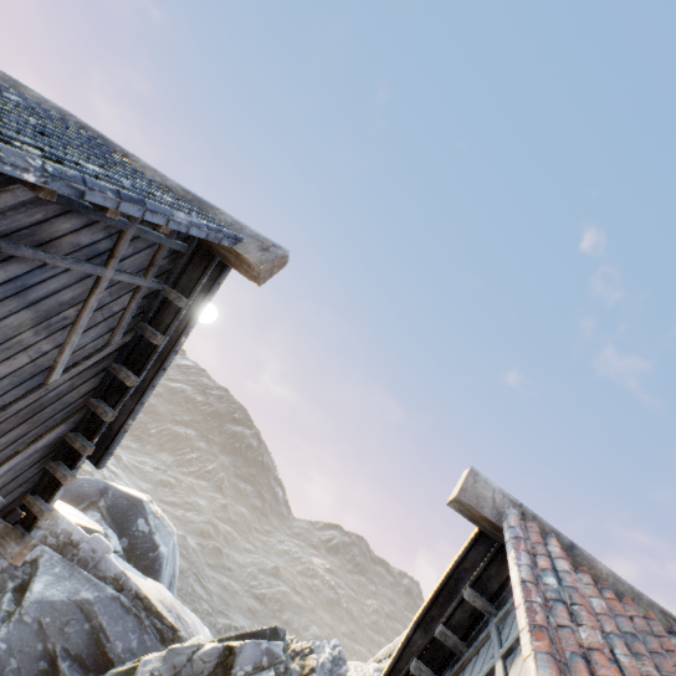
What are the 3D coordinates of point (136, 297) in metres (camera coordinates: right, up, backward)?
(-1.82, 0.35, -3.72)

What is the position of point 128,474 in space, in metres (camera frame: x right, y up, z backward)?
(-29.69, -19.62, -57.15)

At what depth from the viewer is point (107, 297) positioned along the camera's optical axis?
3.51m

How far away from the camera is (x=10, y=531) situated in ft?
13.1

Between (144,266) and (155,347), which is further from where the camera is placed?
(155,347)

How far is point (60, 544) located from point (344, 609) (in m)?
75.4

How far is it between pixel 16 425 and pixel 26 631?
393 inches

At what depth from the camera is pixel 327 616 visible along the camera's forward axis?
63.7 m

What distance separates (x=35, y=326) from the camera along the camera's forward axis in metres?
3.12

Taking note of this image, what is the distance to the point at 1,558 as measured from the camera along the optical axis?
36.6 feet

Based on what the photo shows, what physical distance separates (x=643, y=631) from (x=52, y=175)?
4737 mm

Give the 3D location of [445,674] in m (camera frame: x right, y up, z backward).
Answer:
(0.95, -2.97, -3.30)

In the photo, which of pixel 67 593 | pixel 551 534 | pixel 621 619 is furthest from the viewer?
pixel 67 593

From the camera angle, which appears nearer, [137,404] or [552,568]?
[552,568]

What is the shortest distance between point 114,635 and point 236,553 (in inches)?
2284

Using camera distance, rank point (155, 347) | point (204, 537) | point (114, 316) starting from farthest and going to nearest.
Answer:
point (204, 537) > point (155, 347) > point (114, 316)

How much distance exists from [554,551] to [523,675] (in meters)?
0.92

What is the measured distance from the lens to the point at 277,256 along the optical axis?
373 cm

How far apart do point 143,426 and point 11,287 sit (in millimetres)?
87306

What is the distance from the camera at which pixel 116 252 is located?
10.8 feet

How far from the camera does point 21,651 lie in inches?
367

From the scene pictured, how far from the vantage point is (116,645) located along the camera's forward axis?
33.9 ft

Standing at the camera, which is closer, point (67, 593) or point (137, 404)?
point (137, 404)
